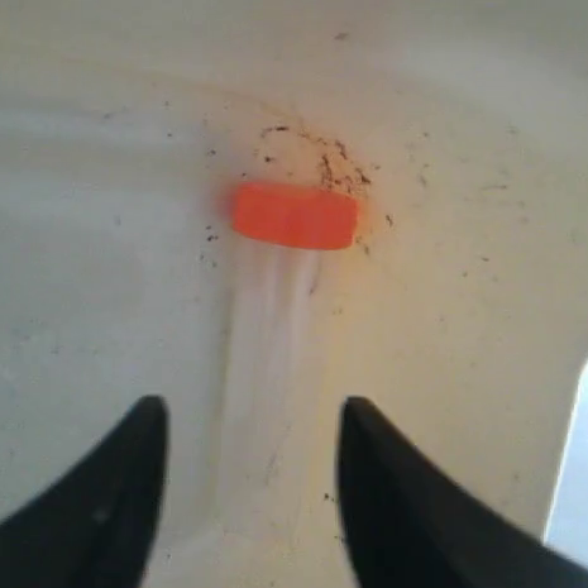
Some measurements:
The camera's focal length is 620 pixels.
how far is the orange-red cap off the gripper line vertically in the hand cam Up by 30 mm.
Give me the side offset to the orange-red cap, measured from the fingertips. Right by 6 mm.
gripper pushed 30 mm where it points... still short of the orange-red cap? Yes.
